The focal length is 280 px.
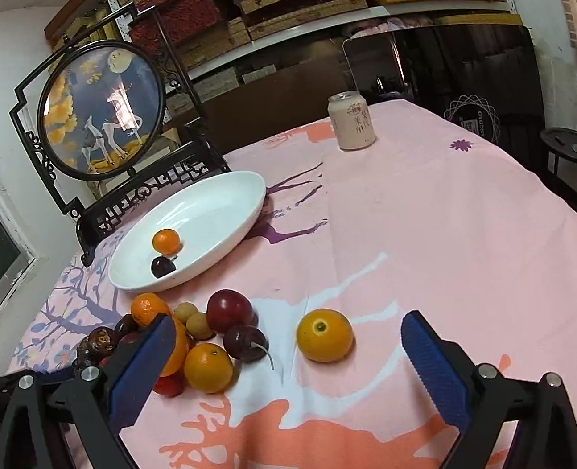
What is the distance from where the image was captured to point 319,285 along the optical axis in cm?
22.5

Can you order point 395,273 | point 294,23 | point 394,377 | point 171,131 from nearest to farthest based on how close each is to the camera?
point 394,377 < point 395,273 < point 294,23 < point 171,131

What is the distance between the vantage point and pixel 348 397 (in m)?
0.141

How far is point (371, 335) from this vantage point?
16.9 centimetres

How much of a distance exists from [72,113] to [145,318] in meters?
0.499

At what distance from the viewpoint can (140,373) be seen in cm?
7.5

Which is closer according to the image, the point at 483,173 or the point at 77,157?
the point at 483,173

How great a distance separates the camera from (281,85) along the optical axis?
3.513ft

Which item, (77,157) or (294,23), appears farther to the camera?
(294,23)

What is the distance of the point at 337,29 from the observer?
100.4cm

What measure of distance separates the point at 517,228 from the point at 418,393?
0.534 ft

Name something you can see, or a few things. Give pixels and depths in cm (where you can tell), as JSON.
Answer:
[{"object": "lone orange citrus fruit", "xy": [324, 335], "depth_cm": 15.2}, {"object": "white oval plate", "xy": [223, 209], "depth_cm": 40.8}, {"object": "small tangerine", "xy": [166, 241], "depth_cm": 33.7}, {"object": "dark cherry", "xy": [163, 267]}]

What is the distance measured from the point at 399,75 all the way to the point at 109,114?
40.95 inches

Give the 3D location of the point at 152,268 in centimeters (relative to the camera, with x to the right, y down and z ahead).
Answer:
(-16.7, 4.1, 30.7)

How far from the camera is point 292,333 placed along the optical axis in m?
0.196

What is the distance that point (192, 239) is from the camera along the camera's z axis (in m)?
0.367

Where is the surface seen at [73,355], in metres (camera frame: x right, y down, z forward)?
(-0.289, 0.161, 0.256)

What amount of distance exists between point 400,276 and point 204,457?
195 mm
